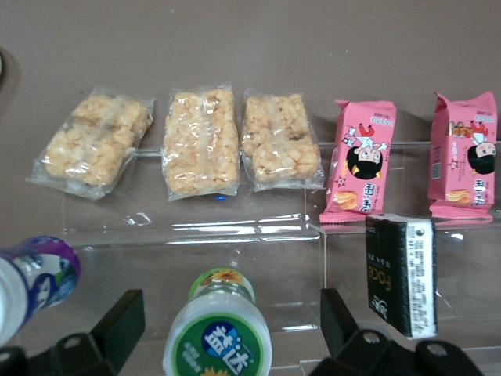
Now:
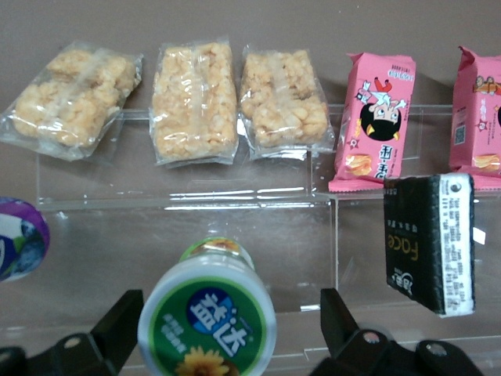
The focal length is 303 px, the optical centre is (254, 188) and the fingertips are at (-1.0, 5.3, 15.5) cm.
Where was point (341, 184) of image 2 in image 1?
[331, 216]
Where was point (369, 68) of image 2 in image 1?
[354, 115]
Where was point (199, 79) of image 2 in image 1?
[205, 123]
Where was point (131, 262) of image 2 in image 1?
[149, 289]
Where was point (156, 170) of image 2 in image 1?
[168, 203]
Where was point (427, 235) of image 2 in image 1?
[397, 271]
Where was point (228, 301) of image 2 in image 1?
[233, 331]
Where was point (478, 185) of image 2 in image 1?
[452, 215]
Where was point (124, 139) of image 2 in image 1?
[138, 173]
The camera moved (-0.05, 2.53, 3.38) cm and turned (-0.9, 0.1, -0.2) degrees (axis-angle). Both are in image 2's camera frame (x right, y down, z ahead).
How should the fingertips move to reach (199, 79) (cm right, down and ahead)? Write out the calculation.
Same point in image 1: (205, 123)
Lens distortion: small
With the camera's turn undone = (205, 123) rotated by (0.9, -0.1, 0.2) degrees = (205, 118)
Disparity in y = 118 - 79 = 39 px
Pixels from centre = 118 - 188 = -70 px
Depth = (focal length * move down - pixels from centre * move ahead) / disparity = (303 * 2.53 - (-70) * 3.38) / 39 = (766.59 - (-236.6)) / 39 = 1003.19 / 39 = 25.7 cm
Right of the camera = (x - centre x) * depth / focal length = (199 - 254) * 25.7 / 303 = -4.7 cm
Down from the camera = (y - centre y) * depth / focal length = (79 - 188) * 25.7 / 303 = -9.2 cm
Offset = (right, down, depth) - fingertips = (-4.7, -9.2, 25.7) - (-1.0, 5.3, 15.5) = (-3.7, -14.5, 10.2) cm
Would closing now pinch that exact spot? no
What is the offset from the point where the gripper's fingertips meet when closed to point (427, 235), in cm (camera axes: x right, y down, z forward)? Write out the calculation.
Same point in image 1: (397, 271)
Lens distortion: small
With the camera's turn undone = (397, 271) rotated by (0.9, -0.1, 0.2) degrees = (395, 266)
Disparity in x = 395 - 427 = -32 px
Pixels from centre = 395 - 254 = 141 px
Depth = (focal length * move right - pixels from centre * move ahead) / disparity = (303 * (-0.05) - 141 * 3.38) / (-32) = (-15.15 - 476.58) / (-32) = -491.73 / (-32) = 15.4 cm
Right of the camera = (x - centre x) * depth / focal length = (427 - 254) * 15.4 / 303 = 8.8 cm
Down from the camera = (y - centre y) * depth / focal length = (235 - 188) * 15.4 / 303 = 2.4 cm
Offset = (right, down, depth) - fingertips = (8.8, 2.4, 15.4) - (-1.0, 5.3, 15.5) = (9.8, -2.9, -0.1) cm
Would closing now pinch that exact spot? no
